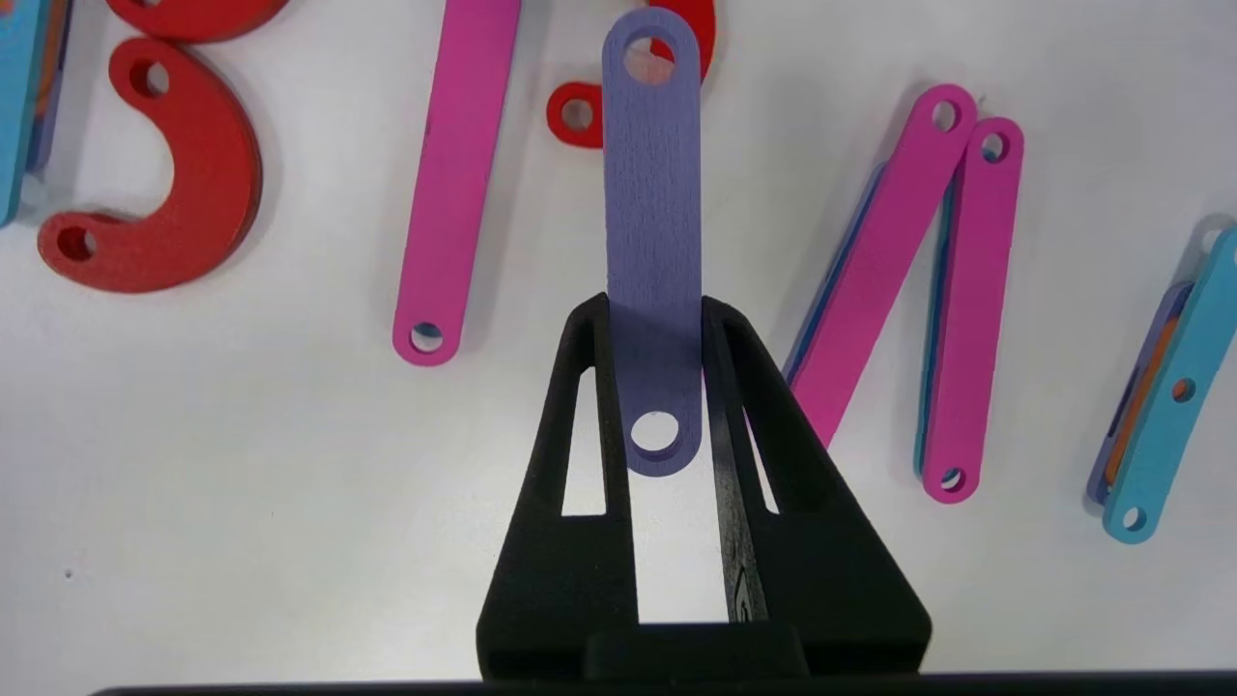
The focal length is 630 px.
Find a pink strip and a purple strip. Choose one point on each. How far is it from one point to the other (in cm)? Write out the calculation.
Pink strip: pixel (453, 184), depth ~ 18.0 cm
Purple strip: pixel (652, 242), depth ~ 12.0 cm
Gap in the image plane ~ 6.0 cm
Depth gap = 18.0 - 12.0 = 6.0 cm
Total distance = sqrt(gap in the image plane**2 + depth gap**2) = sqrt(6.0**2 + 6.0**2) = 8.5 cm
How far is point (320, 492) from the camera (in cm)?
20.2
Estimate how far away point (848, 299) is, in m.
0.198
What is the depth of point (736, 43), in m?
0.190
